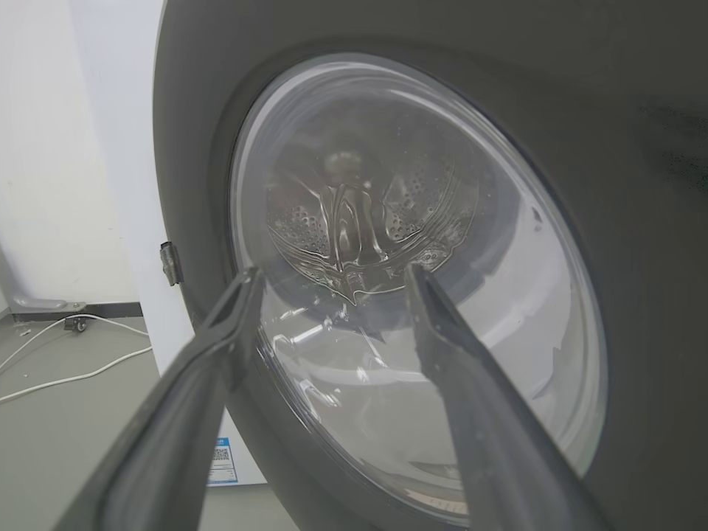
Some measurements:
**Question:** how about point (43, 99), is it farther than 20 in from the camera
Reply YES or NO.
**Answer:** YES

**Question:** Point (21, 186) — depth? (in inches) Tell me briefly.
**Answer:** It's 36.1 in away.

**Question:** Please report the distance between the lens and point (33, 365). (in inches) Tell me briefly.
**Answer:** Roughly 36.0 in from the viewpoint.

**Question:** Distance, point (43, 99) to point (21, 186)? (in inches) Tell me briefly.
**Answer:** 10.0 in

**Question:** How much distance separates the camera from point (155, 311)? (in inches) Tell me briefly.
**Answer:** The camera is 17.3 in from point (155, 311).

